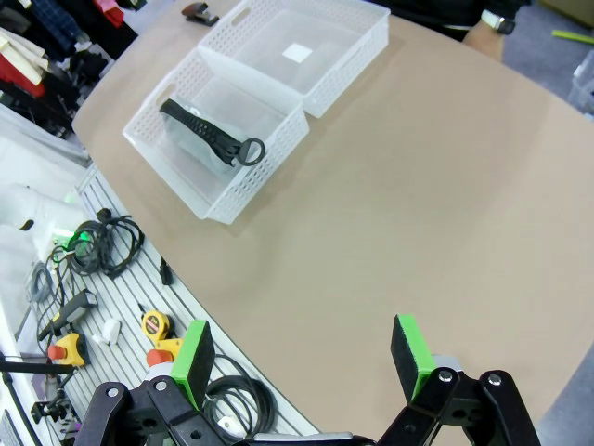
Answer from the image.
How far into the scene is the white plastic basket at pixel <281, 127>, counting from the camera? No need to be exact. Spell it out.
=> four hundred thirty-seven millimetres
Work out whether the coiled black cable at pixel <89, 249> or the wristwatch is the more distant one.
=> the coiled black cable
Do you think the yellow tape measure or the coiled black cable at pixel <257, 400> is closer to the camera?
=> the coiled black cable
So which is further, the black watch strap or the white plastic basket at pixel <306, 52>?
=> the white plastic basket
